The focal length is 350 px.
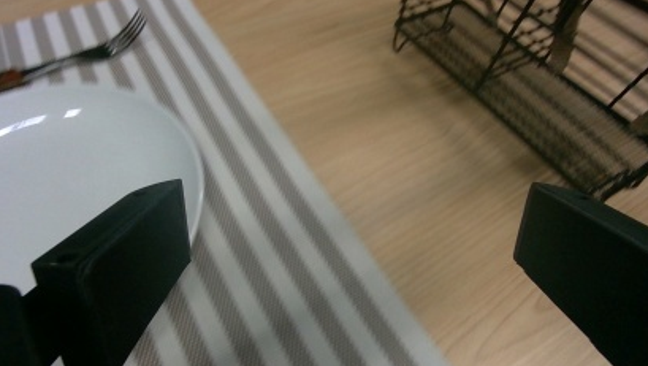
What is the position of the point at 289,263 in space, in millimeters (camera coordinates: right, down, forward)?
(-21, 49, 207)

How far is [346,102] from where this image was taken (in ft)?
0.917

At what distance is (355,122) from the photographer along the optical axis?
26.9cm

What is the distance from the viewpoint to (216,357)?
17.9 centimetres

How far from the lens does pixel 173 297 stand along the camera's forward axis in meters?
0.193

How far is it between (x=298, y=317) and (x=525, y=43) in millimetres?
327

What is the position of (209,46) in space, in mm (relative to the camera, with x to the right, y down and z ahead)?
(-102, -122, 305)

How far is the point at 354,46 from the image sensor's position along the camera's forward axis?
1.036 feet

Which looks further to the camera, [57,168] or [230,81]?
[230,81]

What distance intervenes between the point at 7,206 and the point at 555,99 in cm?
41.5

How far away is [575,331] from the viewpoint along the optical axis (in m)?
0.198

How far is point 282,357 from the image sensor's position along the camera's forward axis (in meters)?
0.181

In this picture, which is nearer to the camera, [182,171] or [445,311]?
[445,311]

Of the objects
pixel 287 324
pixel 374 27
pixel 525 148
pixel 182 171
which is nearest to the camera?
pixel 287 324

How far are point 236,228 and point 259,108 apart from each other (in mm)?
103

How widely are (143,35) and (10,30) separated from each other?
0.115m

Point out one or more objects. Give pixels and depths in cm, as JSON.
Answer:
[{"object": "plate", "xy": [72, 165], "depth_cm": 23.1}]

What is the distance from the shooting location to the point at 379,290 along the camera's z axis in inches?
7.98
